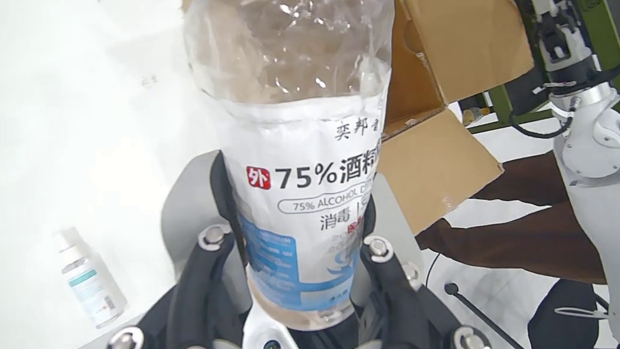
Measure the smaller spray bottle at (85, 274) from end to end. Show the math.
Physical span ≈ 14.6 cm
Opposite edges: (57, 231), (115, 319)
Apparent span = sqrt((115 - 57)^2 + (319 - 231)^2) = 105 px
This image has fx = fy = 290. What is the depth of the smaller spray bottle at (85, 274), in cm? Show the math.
Distance from the camera = focal length * physical span / apparent span = 290 * 14.6 / 105 = 40.3 cm
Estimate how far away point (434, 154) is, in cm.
37.8
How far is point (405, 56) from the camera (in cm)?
45.6
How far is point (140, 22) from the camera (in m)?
0.430
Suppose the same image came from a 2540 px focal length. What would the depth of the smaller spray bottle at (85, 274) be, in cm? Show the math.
Distance from the camera = focal length * physical span / apparent span = 2540 * 14.6 / 105 = 353.2 cm
